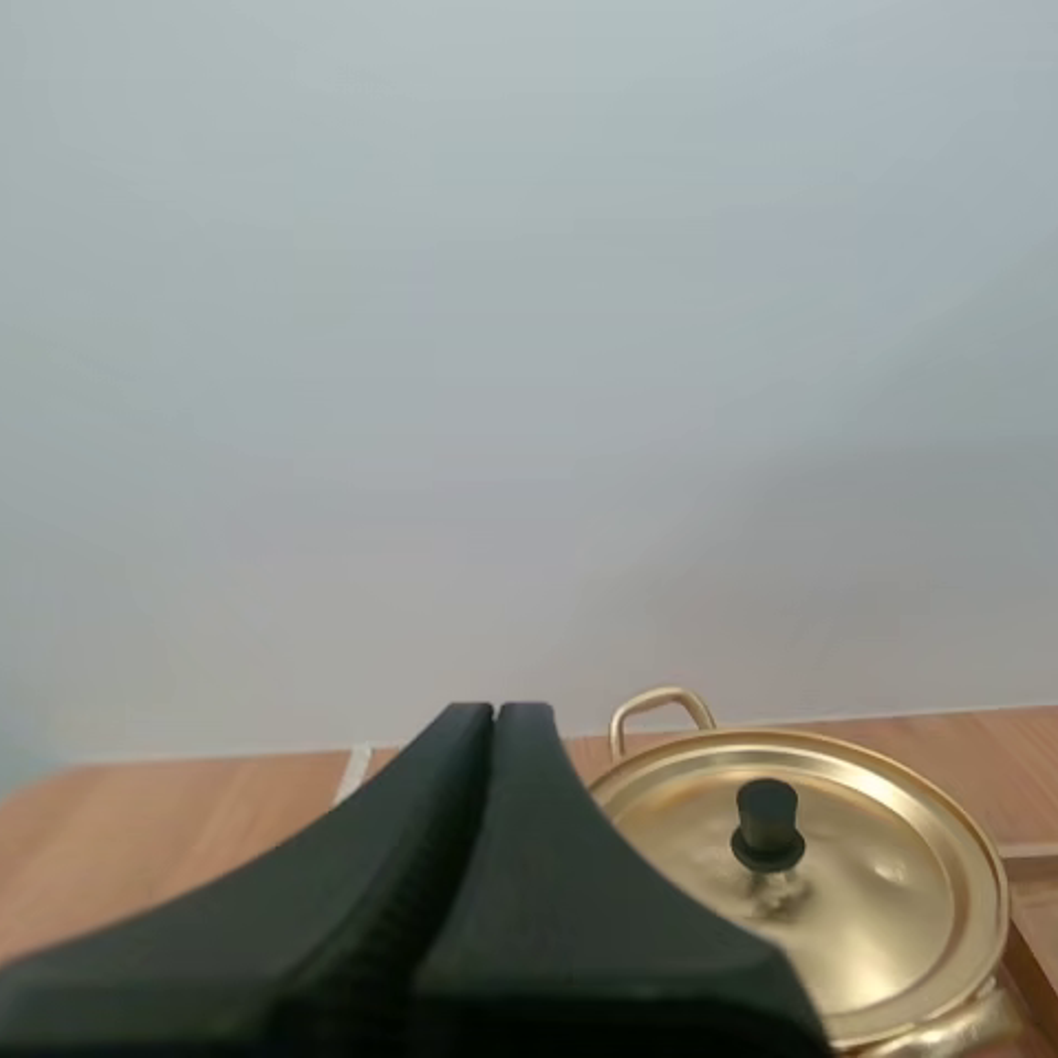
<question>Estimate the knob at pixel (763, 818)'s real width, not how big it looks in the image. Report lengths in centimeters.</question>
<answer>Around 2.1 cm</answer>
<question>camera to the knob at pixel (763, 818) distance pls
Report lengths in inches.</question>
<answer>Around 12.3 in</answer>
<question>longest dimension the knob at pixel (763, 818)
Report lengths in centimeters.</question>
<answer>Around 3.4 cm</answer>
